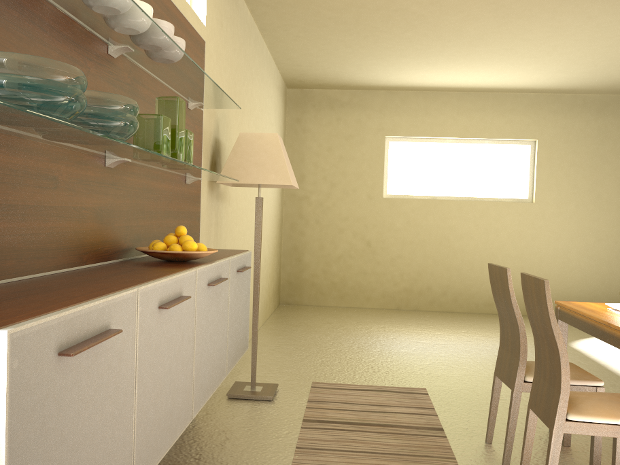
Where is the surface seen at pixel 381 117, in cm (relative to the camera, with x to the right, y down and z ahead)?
(97, -157, 826)

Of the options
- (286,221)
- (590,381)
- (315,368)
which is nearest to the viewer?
(590,381)

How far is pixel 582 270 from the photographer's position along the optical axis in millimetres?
8134

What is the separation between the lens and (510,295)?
3.06 metres

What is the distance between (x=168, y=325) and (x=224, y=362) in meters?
0.95

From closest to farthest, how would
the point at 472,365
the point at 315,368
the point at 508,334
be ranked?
the point at 508,334 → the point at 315,368 → the point at 472,365

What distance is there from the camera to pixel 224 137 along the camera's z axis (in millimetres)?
4379

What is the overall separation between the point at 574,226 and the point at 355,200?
2.95 metres

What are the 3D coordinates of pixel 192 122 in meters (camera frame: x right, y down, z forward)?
(-0.66, -0.62, 3.37)

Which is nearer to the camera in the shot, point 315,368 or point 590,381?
point 590,381

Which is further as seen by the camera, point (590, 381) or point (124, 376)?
point (590, 381)

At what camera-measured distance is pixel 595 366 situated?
541 centimetres

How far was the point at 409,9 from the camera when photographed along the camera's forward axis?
505 cm

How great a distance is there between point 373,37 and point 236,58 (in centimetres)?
170

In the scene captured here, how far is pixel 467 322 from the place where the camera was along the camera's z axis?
7.49m

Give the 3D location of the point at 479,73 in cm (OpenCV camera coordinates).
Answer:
(199, -187, 713)

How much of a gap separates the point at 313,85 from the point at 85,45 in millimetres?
6310

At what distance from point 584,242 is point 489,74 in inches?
106

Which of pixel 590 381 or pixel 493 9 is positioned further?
pixel 493 9

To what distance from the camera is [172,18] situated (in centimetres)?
293

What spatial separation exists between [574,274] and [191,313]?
283 inches

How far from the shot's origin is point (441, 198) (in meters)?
8.32

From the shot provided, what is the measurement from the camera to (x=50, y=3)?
176 cm
